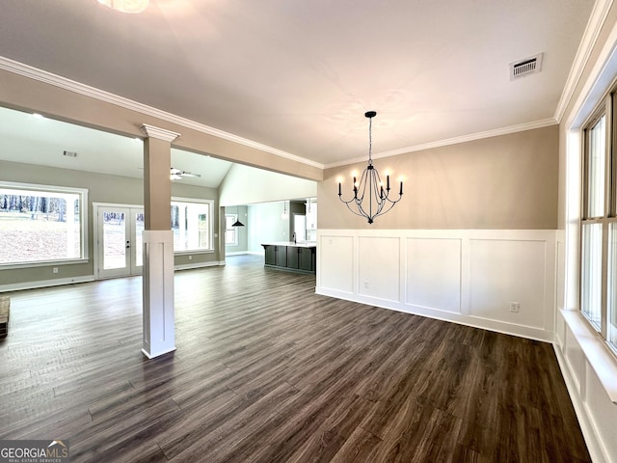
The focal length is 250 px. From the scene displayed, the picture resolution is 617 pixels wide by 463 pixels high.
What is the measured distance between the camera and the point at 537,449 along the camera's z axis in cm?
163

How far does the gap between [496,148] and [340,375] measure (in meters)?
3.56

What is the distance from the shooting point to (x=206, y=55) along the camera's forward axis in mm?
1904

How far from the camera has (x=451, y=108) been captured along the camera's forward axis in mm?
2785

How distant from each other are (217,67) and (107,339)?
3496 mm

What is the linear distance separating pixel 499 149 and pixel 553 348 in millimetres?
2546

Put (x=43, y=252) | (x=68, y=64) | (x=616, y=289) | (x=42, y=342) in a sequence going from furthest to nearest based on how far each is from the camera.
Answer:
1. (x=43, y=252)
2. (x=42, y=342)
3. (x=68, y=64)
4. (x=616, y=289)

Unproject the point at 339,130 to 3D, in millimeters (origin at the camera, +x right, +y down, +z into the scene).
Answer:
(422, -1357, 3400)

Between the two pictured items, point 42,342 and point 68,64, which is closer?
point 68,64

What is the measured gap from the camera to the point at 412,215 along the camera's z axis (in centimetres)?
423

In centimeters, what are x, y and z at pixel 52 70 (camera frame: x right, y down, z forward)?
(-212, -133, 209)

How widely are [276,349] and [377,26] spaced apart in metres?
3.14

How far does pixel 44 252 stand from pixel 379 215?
7961 millimetres

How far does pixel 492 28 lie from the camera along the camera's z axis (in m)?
1.65

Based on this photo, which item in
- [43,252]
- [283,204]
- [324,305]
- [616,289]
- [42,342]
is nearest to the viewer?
[616,289]

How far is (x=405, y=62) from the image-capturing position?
6.52 feet

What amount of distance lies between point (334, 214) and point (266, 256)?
4.87 metres

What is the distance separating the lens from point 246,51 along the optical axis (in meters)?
1.87

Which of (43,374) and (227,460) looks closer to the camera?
(227,460)

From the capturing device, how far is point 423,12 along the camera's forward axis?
4.98ft

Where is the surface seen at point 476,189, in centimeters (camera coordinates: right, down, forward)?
(242, -60, 364)

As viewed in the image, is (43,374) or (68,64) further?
(43,374)

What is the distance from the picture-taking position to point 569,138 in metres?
2.49
